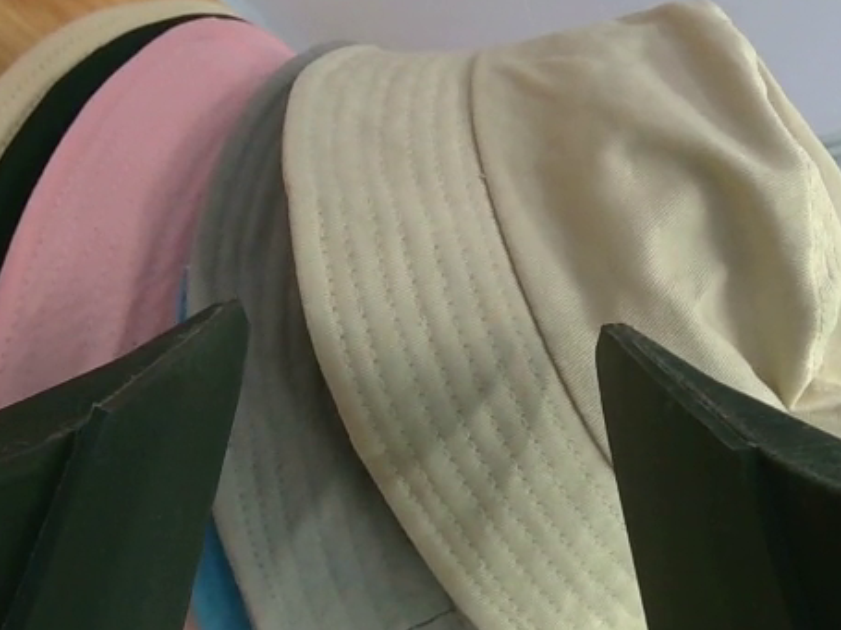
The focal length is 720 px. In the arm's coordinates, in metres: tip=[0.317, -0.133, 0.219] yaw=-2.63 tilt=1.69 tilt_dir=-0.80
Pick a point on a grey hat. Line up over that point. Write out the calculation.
Grey hat: at (344, 599)
Spot straight below the gripper: left of the image
Gap right in the image: about 0.063 m
Gap up in the image: about -0.014 m
Image right, in the arm's axes = (cos(yaw), sin(yaw)) = (cos(-2.63), sin(-2.63)) = (-0.872, -0.490)
Image up, in the arm's axes = (-sin(yaw), cos(yaw)) = (0.490, -0.872)
Move = gap right * image right + gap up * image up = 0.063 * (-0.872, -0.490) + (-0.014) * (0.490, -0.872) = (-0.062, -0.019) m
Target = tip + move = (0.317, -0.133) + (-0.062, -0.019) = (0.255, -0.152) m
Distance to move = sqrt((-0.062)^2 + (-0.019)^2) = 0.065 m
Lined up before moving (within 0.02 m)? 0.065 >= 0.02, so no
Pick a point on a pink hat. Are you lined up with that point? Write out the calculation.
Pink hat: at (89, 279)
Spot straight below the gripper: left of the image
Gap right in the image: about -0.021 m, after correcting for the viewing angle (in raw pixels, the point is right of the landing spot)
Gap up in the image: about 0.036 m
Image right, in the arm's axes = (cos(yaw), sin(yaw)) = (cos(-2.63), sin(-2.63)) = (-0.872, -0.490)
Image up, in the arm's axes = (-sin(yaw), cos(yaw)) = (0.490, -0.872)
Move = gap right * image right + gap up * image up = -0.021 * (-0.872, -0.490) + 0.036 * (0.490, -0.872) = (0.036, -0.021) m
Target = tip + move = (0.317, -0.133) + (0.036, -0.021) = (0.353, -0.154) m
Distance to move = sqrt(0.036^2 + (-0.021)^2) = 0.042 m
Lined up (within 0.02 m)? 0.042 >= 0.02, so no
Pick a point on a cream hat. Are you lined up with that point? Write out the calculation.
Cream hat: at (499, 202)
Spot straight below the gripper: left of the image
Gap right in the image: about 0.001 m
Gap up in the image: about 0.040 m
Image right, in the arm's axes = (cos(yaw), sin(yaw)) = (cos(-2.63), sin(-2.63)) = (-0.872, -0.490)
Image up, in the arm's axes = (-sin(yaw), cos(yaw)) = (0.490, -0.872)
Move = gap right * image right + gap up * image up = 0.001 * (-0.872, -0.490) + 0.040 * (0.490, -0.872) = (0.019, -0.035) m
Target = tip + move = (0.317, -0.133) + (0.019, -0.035) = (0.336, -0.168) m
Distance to move = sqrt(0.019^2 + (-0.035)^2) = 0.040 m
Lined up (within 0.02 m)? 0.040 >= 0.02, so no
